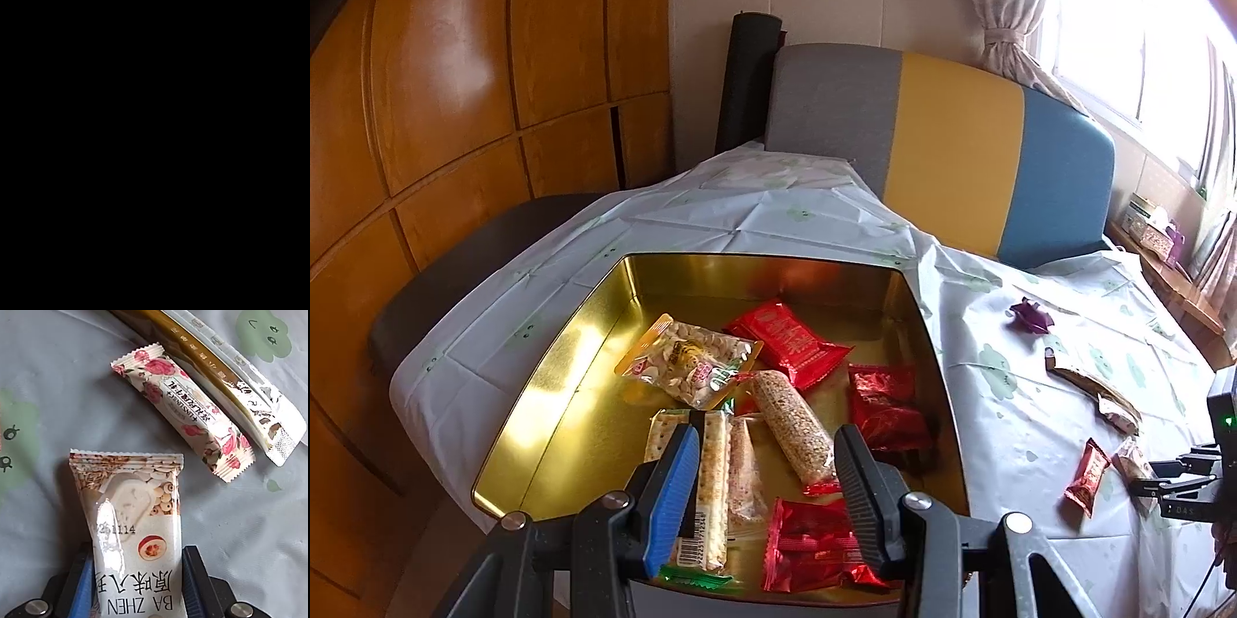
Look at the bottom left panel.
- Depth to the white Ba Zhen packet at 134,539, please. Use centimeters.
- 10.9 cm
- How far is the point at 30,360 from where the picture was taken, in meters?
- 0.148 m
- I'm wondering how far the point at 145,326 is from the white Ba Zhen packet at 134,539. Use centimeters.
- 12.2 cm
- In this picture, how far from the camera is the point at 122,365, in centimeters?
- 14.5 cm
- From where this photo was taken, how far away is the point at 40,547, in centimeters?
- 11.5 cm
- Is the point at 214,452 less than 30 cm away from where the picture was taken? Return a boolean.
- true
